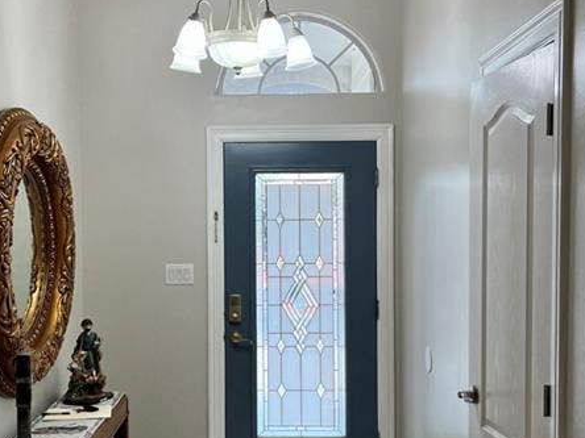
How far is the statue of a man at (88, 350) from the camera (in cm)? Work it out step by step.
Opposite edges: (87, 318), (87, 371)
Actual span ≈ 25.8 cm
Apparent span = 371 − 318 = 53 px
Focal length ≈ 770 px
Distance = focal length × actual span ÷ apparent span = 770 × 25.8 ÷ 53 = 374.8 cm
